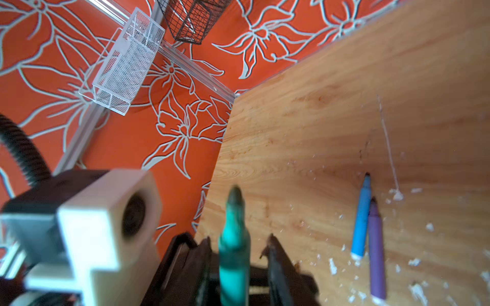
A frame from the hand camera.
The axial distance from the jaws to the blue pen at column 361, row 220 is 12.0 centimeters.
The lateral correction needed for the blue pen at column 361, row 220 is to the right.
